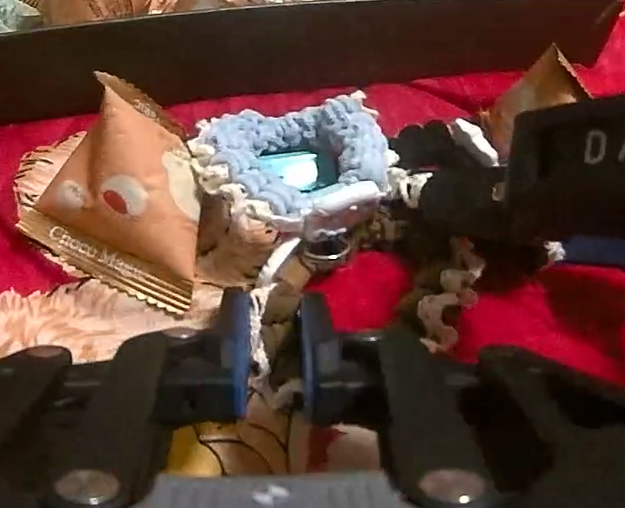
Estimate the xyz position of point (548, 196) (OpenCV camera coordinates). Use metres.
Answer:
(0.046, -0.010, 0.115)

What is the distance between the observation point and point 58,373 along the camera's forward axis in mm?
90

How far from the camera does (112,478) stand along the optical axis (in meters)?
0.065

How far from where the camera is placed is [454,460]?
71 mm

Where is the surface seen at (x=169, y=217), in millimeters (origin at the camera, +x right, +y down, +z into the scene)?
(-39, -10, 168)

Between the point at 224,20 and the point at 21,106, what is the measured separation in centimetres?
8.1

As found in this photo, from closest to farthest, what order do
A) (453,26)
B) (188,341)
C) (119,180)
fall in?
1. (188,341)
2. (119,180)
3. (453,26)

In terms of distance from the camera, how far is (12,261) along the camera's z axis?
18.0cm

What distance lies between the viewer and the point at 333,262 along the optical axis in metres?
0.185

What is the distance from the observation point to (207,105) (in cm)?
23.1

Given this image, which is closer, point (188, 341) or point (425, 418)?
point (425, 418)

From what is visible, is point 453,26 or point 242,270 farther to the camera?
point 453,26

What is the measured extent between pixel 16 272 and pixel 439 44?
18.4cm

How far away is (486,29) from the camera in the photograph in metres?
0.244

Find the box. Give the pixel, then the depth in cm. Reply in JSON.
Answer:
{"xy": [246, 41], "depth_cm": 21.5}

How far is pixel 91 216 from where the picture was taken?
0.172 metres

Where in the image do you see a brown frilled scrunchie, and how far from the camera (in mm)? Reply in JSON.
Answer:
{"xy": [435, 306], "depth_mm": 175}

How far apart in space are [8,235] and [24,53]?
0.207 feet

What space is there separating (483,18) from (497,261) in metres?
0.107
